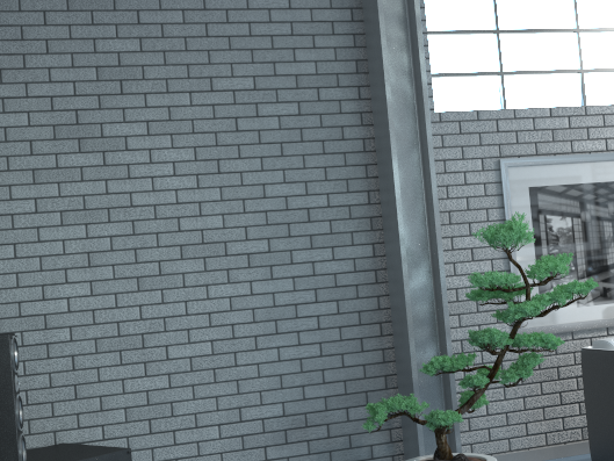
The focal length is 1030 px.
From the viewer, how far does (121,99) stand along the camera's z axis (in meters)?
5.22

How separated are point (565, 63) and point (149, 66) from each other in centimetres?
260

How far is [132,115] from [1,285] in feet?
3.52

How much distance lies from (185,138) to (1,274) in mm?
1151

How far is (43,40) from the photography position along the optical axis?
5.11m

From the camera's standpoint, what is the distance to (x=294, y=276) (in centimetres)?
545

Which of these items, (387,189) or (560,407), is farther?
(560,407)

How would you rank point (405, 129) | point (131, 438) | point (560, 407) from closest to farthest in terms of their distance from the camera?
point (131, 438) → point (405, 129) → point (560, 407)

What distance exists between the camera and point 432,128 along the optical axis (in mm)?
5770

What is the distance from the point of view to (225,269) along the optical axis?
5.33 metres

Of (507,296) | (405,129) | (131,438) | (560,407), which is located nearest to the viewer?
(507,296)

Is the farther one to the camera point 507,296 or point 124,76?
point 124,76

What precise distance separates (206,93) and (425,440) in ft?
7.04

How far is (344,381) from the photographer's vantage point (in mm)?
5500

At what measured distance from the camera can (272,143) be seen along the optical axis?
5.46m

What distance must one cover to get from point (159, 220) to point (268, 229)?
584mm

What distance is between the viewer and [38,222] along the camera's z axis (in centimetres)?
504

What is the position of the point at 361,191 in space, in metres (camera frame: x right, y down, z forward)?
(0.30, -0.21, 5.61)

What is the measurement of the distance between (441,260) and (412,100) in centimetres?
87

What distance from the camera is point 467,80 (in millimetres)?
6085

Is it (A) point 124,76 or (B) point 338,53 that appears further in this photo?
(B) point 338,53

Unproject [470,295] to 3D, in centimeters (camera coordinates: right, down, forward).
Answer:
(73, 29, 461)

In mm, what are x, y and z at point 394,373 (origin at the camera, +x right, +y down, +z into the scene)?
(472, 776, 5599)
